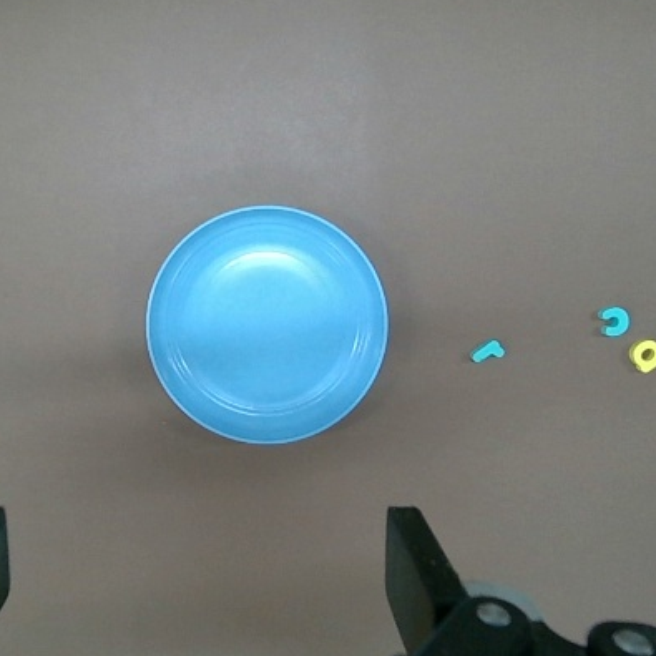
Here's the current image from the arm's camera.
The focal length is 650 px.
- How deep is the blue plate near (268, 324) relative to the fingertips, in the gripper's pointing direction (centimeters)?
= 37.9
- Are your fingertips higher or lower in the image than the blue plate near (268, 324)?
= lower
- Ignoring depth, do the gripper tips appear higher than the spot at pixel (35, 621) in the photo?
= yes
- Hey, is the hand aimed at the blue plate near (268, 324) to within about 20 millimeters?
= no
